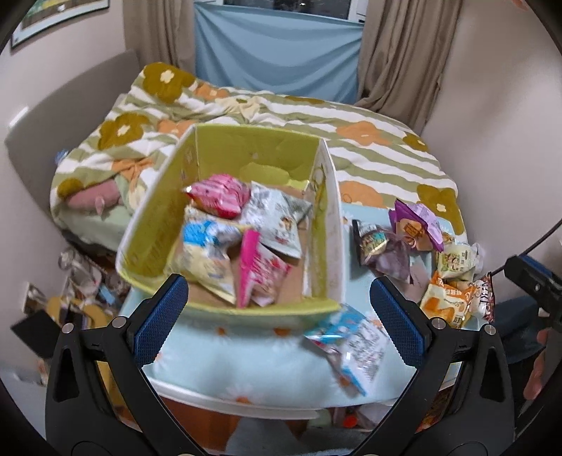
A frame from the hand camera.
Query: how much further back is the spot at pixel (314, 137) compared to the spot at pixel (331, 339)
Measure in millimetres.
Result: The spot at pixel (314, 137) is farther by 159 mm.
Query: Compute the depth of the spot at pixel (221, 216) in camera coordinates. Measure in millimetres.
Result: The spot at pixel (221, 216) sits about 338 mm away.
Query: Would the spot at pixel (248, 120) be more than 700 mm from the camera in this shot?
Result: Yes
Query: The spot at pixel (275, 325) — depth? Measure in millimetres.
Result: Estimated at 254 mm.
Query: In this picture, how far from the camera is the spot at pixel (390, 227)? Measure in millimetres.
Result: The spot at pixel (390, 227) sits about 424 mm away.
Query: depth of the spot at pixel (305, 210)
Measure in millimetres.
Result: Somewhere near 384 mm.
